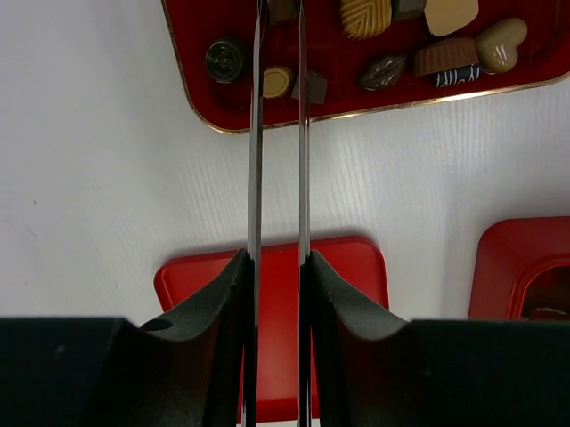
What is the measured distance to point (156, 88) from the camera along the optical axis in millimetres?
234

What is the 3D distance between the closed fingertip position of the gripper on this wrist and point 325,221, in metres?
0.119

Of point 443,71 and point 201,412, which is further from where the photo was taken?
point 443,71

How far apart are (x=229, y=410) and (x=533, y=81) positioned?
23.1 cm

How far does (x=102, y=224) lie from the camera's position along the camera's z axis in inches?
10.95

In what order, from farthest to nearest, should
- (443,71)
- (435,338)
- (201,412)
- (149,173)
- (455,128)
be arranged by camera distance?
(149,173)
(455,128)
(443,71)
(201,412)
(435,338)

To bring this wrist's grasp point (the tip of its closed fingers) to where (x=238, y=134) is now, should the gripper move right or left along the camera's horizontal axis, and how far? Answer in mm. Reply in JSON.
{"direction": "left", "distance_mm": 27}

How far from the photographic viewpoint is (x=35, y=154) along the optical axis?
10.19 inches

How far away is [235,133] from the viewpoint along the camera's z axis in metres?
0.222

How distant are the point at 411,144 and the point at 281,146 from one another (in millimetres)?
88

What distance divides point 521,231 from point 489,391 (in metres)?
0.250

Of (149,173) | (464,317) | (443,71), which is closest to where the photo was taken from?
(443,71)

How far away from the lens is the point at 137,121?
24.4 cm

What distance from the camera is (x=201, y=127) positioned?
0.242 metres

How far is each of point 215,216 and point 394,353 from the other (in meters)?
0.237

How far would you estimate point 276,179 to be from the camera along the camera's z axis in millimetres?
253

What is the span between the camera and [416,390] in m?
0.036

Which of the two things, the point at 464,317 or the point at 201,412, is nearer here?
the point at 201,412

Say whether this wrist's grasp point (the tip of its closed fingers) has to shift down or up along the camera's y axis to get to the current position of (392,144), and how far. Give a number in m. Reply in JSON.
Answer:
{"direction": "up", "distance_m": 0.066}

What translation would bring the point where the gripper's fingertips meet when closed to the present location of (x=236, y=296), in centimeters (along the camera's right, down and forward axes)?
(-1.0, 0.4, -5.3)

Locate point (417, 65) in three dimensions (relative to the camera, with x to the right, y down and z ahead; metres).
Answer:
(0.076, -0.087, 0.200)

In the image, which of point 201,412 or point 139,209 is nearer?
point 201,412

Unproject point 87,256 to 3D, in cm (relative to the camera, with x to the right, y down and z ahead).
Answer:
(-16.6, 3.5, 29.1)

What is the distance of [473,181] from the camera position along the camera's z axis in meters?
0.242

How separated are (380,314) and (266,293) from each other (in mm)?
216

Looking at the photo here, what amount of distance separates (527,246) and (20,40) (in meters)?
0.354

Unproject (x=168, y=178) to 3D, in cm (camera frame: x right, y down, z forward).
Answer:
(-8.7, -2.8, 25.8)
